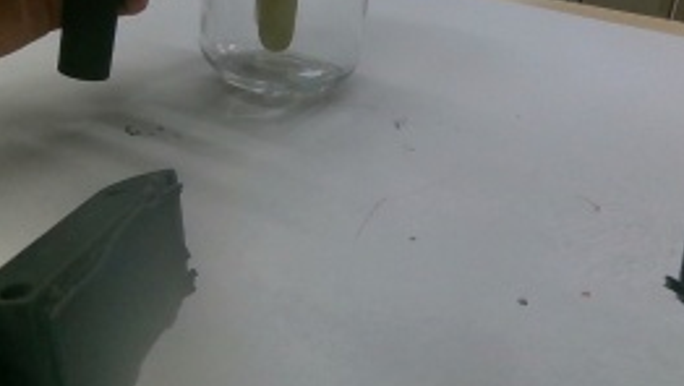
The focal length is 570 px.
larger camera distance the surface at (620, 100) or the surface at (664, 316) - the surface at (620, 100)
depth reading for the surface at (238, 189) - 0.240m
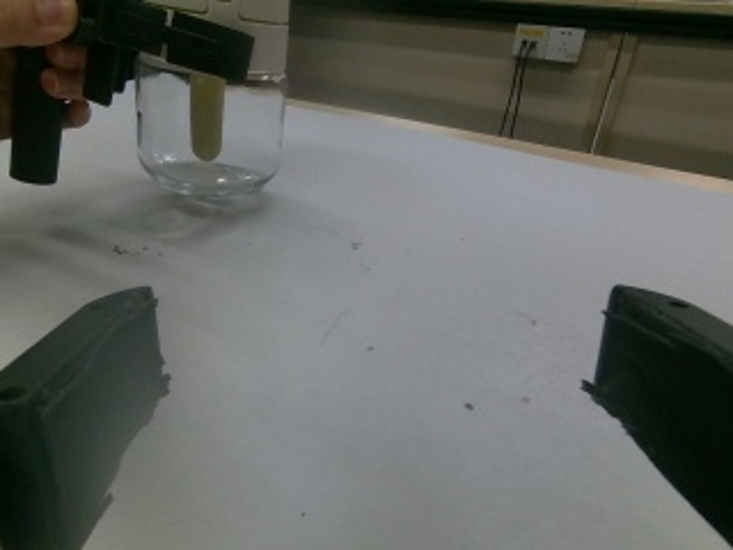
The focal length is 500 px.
larger camera distance the surface at (656, 127) or the surface at (69, 74) - the surface at (656, 127)
depth reading for the surface at (79, 90) - 0.248m
